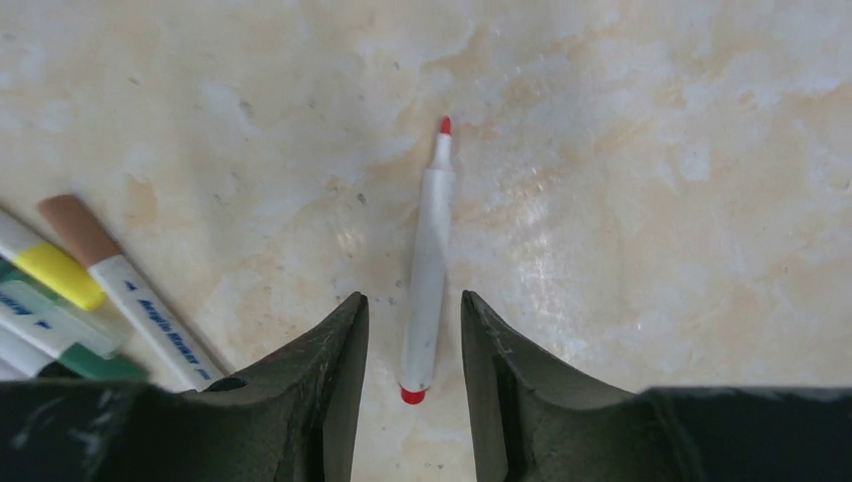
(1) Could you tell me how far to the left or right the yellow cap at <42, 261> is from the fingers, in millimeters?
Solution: 144 left
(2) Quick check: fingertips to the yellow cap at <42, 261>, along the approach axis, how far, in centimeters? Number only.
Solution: 2.1
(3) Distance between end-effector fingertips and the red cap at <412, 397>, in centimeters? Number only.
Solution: 5.4
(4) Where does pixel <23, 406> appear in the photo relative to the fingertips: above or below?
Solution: below
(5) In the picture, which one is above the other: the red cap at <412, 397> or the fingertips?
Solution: the fingertips
